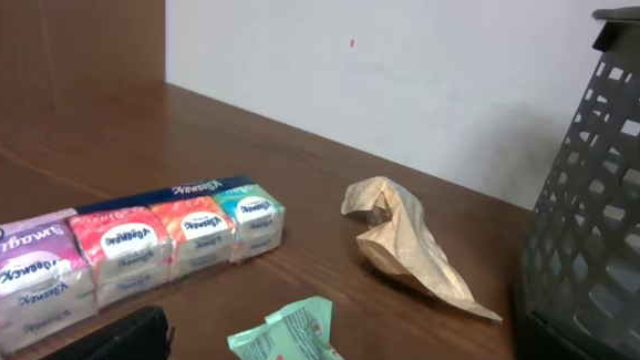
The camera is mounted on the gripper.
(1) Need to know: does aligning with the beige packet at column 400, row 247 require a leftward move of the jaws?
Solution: no
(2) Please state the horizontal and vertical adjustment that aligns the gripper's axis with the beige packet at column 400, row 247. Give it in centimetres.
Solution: right: 5.5 cm, down: 11.9 cm
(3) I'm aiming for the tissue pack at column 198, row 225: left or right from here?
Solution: left
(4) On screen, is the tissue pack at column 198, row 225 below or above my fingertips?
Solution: above
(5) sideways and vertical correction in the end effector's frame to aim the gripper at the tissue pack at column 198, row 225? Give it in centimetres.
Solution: left: 11.7 cm, down: 7.6 cm
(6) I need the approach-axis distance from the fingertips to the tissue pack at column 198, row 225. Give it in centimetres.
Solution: roughly 18.4 cm
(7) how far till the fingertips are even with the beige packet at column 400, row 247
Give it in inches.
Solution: roughly 8.6 in
